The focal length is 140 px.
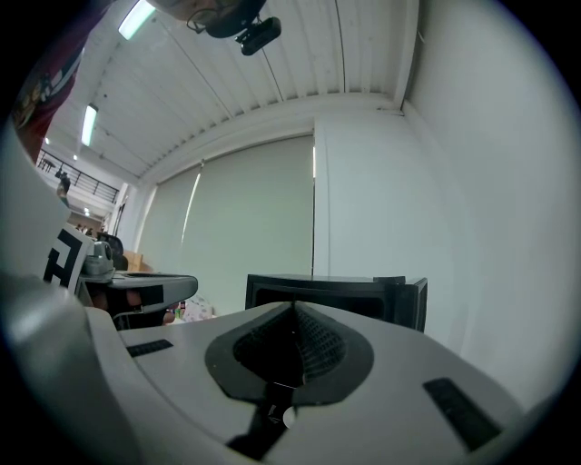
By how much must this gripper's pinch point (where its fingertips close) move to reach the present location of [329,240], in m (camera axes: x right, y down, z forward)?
(0.248, -0.003, 0.801)

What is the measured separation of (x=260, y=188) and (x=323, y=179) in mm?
733

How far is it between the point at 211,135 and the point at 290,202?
1.77m

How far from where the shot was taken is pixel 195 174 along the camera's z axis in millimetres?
1911

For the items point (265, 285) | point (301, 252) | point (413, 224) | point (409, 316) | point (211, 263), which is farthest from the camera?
point (211, 263)

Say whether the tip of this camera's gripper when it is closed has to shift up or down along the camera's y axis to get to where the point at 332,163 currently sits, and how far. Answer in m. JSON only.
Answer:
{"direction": "up", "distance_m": 0.627}

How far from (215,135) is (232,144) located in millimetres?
330

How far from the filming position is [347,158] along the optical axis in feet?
3.35

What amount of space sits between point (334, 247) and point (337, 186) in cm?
46.5

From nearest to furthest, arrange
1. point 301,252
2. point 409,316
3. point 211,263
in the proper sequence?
point 409,316 < point 301,252 < point 211,263

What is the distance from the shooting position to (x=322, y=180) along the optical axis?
1.03 meters

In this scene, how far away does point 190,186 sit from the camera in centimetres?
188.0

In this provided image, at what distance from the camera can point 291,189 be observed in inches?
52.89

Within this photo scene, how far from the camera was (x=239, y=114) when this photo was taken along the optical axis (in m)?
1.48

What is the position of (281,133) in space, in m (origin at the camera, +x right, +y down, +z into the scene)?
(-0.148, -1.252, 1.483)

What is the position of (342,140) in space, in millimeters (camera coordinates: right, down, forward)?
(452, -855, 1077)

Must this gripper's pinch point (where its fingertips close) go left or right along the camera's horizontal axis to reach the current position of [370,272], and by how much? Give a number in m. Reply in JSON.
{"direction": "right", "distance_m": 0.502}

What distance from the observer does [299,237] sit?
1.22 m

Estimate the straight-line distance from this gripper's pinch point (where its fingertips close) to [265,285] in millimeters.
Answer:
289

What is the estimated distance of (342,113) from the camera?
117.1 cm

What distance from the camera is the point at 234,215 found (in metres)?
1.46

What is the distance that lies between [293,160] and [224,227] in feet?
3.58

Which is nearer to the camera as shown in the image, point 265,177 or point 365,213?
point 365,213

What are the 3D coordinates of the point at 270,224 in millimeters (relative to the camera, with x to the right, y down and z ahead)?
(-221, -79, 1318)

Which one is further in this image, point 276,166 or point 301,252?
point 276,166

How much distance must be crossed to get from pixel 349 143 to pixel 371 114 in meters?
0.59

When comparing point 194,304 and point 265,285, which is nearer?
point 265,285
